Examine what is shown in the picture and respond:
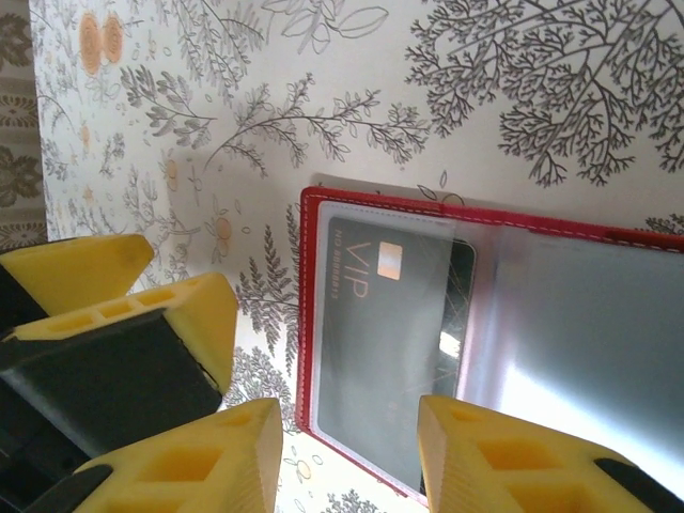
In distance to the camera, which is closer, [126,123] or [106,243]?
[106,243]

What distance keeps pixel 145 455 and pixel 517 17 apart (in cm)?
12.5

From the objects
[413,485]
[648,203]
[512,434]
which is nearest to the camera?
[512,434]

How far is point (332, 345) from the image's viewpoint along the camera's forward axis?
0.550 feet

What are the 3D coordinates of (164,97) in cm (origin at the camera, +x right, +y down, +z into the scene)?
(-10.0, -8.8, 23.0)

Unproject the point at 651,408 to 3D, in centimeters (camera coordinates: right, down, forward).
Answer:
(7.1, 3.5, 9.5)

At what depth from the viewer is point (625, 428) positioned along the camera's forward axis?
0.10m

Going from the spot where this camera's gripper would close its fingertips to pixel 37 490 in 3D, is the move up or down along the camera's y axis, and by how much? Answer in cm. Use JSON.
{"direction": "down", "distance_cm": 2.3}

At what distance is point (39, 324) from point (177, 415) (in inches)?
1.78

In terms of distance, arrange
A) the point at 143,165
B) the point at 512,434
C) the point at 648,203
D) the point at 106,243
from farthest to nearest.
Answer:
the point at 143,165 > the point at 106,243 > the point at 648,203 > the point at 512,434

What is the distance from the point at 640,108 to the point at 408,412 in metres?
0.11

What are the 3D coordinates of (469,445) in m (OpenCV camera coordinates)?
(0.020, 0.031, 0.068)

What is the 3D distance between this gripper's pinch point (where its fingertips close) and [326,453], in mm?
103

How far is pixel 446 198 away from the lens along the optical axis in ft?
0.41

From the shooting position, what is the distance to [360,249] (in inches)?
5.93

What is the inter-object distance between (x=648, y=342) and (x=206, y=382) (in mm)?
116

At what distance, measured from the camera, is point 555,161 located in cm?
10.4

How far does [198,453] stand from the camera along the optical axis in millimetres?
71

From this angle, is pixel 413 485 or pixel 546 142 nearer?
pixel 546 142

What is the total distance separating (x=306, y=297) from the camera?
0.17 meters

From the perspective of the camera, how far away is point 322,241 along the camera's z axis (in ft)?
0.54

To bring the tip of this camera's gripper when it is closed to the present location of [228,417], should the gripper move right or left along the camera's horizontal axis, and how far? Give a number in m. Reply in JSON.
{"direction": "left", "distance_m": 0.024}

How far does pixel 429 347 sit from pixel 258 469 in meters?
0.08

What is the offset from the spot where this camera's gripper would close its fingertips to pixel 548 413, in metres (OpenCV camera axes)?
(0.054, 0.007, 0.018)

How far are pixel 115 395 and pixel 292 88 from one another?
0.399 ft

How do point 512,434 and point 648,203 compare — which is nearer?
point 512,434

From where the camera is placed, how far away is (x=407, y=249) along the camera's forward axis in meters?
0.14
